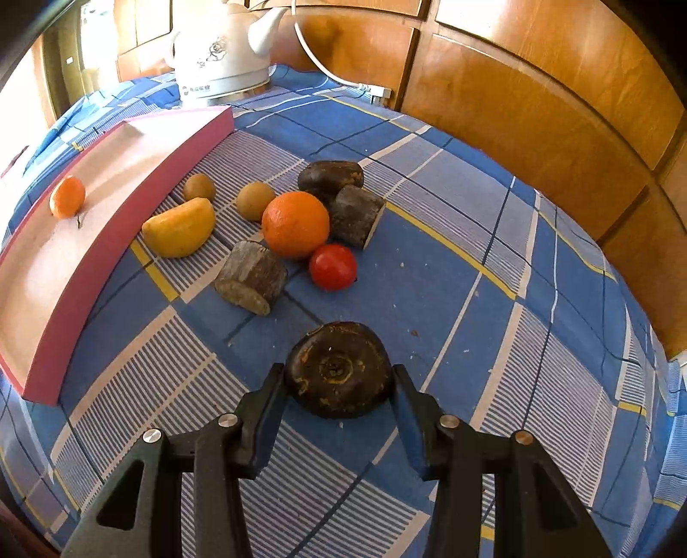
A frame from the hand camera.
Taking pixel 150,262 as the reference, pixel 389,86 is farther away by 16.9 cm.
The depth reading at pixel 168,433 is 9.8 cm.
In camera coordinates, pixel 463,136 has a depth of 30.7 cm.
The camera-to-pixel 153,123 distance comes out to 21.1 cm.
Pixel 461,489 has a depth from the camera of 4.7 cm.
